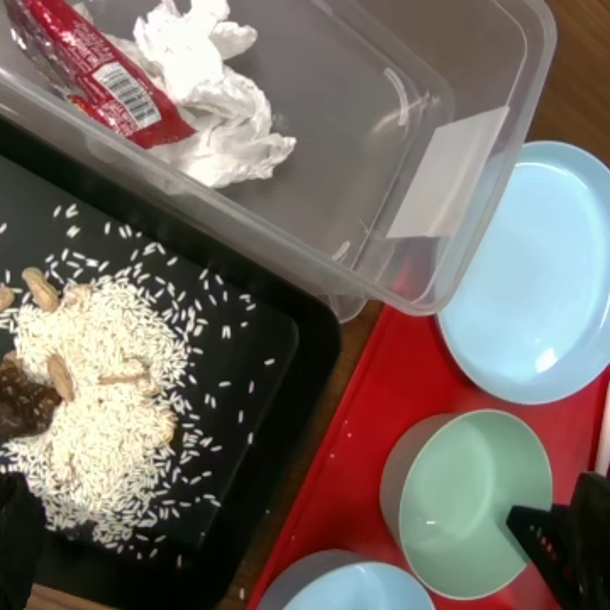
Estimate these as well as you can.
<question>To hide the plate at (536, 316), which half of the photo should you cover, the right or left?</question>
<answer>Right</answer>
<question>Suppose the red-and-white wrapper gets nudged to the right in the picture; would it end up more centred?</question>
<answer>Yes</answer>
